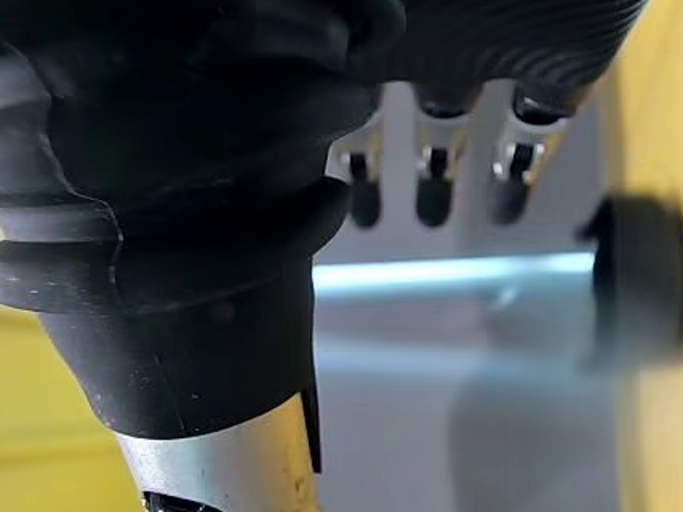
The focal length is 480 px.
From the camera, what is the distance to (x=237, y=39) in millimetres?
58

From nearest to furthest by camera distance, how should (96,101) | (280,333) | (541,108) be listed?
(96,101)
(280,333)
(541,108)

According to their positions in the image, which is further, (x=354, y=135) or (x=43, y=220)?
(x=354, y=135)

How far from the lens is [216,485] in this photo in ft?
0.277

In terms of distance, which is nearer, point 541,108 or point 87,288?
point 87,288

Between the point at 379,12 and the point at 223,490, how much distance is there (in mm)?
82

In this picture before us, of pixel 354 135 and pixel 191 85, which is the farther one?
pixel 354 135

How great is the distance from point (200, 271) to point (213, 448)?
0.036 m

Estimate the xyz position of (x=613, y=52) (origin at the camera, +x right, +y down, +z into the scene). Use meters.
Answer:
(0.057, -0.042, 0.103)

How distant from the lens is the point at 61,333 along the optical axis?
0.252 feet

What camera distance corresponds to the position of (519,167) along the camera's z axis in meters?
0.172

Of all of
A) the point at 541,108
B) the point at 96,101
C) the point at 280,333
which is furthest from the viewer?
the point at 541,108

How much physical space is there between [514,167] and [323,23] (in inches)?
4.93

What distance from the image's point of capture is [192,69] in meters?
0.057

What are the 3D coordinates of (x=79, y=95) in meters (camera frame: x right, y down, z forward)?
(-0.028, -0.017, 0.056)

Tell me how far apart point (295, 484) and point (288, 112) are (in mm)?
68

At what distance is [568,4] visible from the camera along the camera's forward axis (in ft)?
0.298

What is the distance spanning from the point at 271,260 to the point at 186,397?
2.8 cm

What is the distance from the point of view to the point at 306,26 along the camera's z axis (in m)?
0.064

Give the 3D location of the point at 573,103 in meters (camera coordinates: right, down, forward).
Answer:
(0.062, -0.041, 0.131)

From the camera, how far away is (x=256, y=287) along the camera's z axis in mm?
72

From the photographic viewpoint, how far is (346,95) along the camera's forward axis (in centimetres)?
7.2
